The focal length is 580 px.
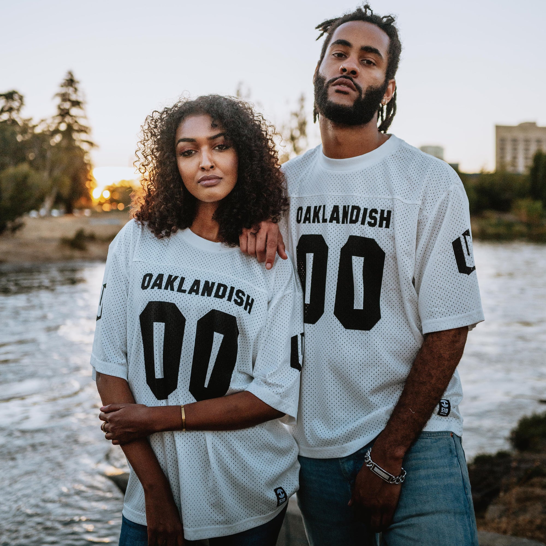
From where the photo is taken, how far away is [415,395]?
6.75ft

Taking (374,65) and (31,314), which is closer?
(374,65)

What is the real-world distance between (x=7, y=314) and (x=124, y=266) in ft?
45.2

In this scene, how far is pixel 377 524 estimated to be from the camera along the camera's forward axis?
6.72 ft

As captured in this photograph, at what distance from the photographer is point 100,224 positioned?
137 ft

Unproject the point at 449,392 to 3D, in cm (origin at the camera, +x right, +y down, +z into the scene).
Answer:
(66, 45, 216)

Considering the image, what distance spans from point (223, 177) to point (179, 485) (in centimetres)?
115

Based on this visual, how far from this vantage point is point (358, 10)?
2.49m

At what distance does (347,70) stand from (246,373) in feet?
4.17

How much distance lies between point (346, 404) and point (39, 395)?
672cm

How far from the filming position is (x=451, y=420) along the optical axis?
2.13m

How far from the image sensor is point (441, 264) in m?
2.09

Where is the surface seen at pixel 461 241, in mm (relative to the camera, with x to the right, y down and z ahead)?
(688, -115, 2096)

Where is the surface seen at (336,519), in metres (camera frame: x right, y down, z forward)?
(0.25, 0.96, 2.24)

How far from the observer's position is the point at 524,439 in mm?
5820

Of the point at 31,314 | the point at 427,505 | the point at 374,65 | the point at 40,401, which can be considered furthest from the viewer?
the point at 31,314

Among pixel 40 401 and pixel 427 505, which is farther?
pixel 40 401

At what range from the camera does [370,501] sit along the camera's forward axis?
2.04 meters

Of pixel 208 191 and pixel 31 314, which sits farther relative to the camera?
pixel 31 314

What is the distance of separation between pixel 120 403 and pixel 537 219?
62304 millimetres

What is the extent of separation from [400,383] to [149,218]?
1161 mm

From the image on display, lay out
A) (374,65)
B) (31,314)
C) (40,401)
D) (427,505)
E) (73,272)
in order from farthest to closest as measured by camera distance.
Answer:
(73,272)
(31,314)
(40,401)
(374,65)
(427,505)

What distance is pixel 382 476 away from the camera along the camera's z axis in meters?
2.01
